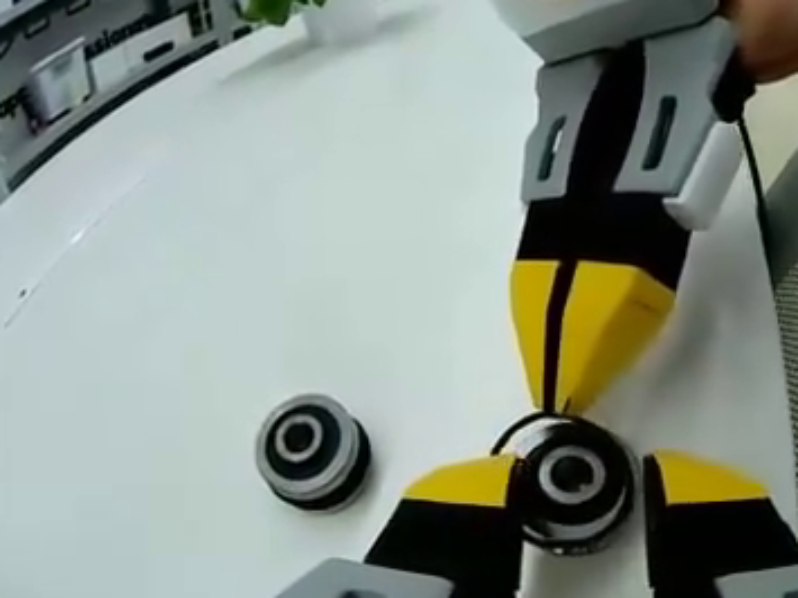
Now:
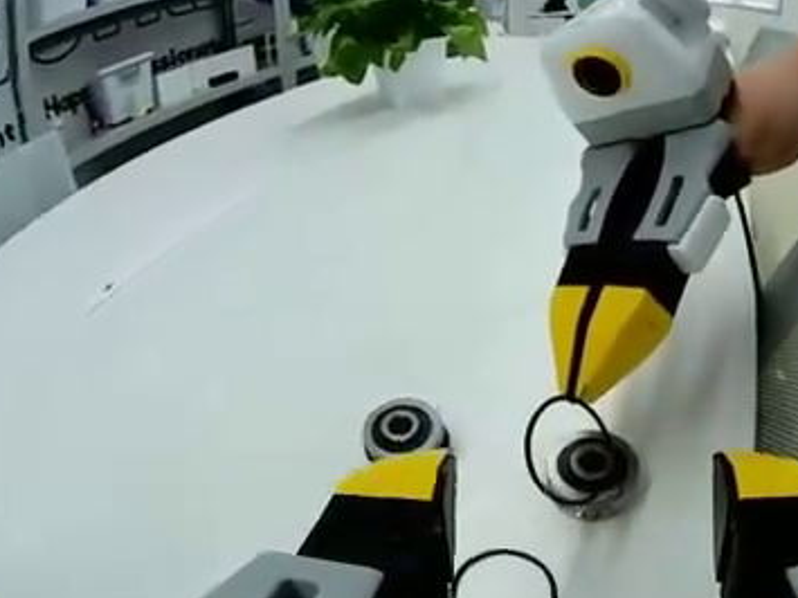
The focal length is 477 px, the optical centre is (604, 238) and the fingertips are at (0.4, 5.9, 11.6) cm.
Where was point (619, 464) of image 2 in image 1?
[611, 486]
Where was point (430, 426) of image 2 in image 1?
[338, 437]
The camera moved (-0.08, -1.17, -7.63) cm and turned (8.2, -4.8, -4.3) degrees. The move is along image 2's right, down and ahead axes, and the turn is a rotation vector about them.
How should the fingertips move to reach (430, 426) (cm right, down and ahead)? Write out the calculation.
Same point in image 1: (338, 437)
Lens distortion: too large to triangulate
Depth ≈ 20.8 cm
Right of the camera ≈ -8.5 cm
Down from the camera ≈ 9.2 cm
Offset = (right, down, depth) - fingertips = (-8.5, 9.2, 20.8) - (0.4, 5.9, 11.6) = (-8.9, 3.3, 9.2) cm
Between the fingers? no
